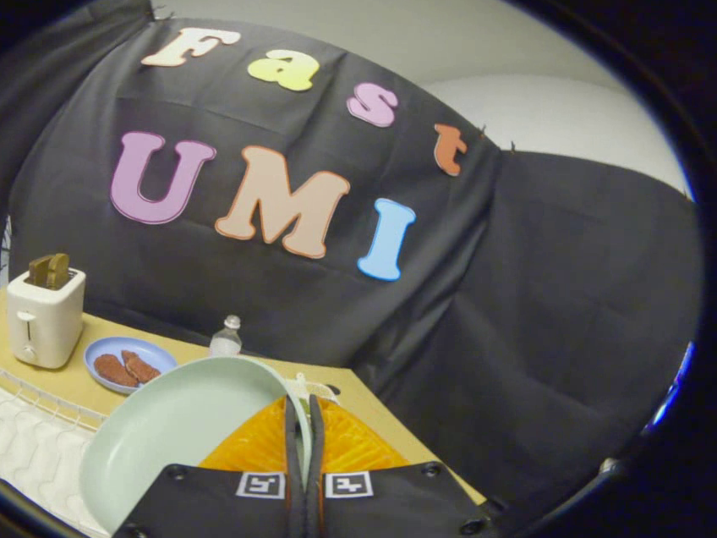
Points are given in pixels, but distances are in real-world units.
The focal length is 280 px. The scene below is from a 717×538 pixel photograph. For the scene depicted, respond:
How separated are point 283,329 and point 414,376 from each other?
65.4 cm

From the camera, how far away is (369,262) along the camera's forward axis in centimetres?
98.7

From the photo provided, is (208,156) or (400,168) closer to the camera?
(208,156)

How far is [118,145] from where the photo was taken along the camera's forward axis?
54.7 cm

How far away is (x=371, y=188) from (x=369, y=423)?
0.86 meters

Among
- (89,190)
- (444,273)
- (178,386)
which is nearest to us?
(178,386)

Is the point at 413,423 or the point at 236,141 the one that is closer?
the point at 236,141

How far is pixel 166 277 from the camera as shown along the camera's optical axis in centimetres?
68.8

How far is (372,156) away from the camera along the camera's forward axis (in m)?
0.97

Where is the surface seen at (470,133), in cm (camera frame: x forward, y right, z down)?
(121.2, 62.9, -81.4)

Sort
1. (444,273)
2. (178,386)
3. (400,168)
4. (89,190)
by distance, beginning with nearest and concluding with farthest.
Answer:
(178,386)
(89,190)
(400,168)
(444,273)

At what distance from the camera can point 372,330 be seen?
3.190 ft

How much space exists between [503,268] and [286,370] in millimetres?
994

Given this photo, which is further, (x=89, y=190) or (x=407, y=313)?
(x=407, y=313)

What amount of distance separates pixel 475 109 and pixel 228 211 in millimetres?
1962

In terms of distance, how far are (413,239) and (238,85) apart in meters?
0.94

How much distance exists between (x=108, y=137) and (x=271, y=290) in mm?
850

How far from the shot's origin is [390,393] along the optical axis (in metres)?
1.11

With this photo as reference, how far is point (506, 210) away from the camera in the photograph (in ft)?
3.90

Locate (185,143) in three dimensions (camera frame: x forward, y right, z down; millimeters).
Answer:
(662, -510, -473)

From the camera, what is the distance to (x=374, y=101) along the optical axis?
3.169ft

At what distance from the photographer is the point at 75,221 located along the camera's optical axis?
0.51 metres

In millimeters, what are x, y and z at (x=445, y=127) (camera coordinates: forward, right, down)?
(1136, 456, -781)
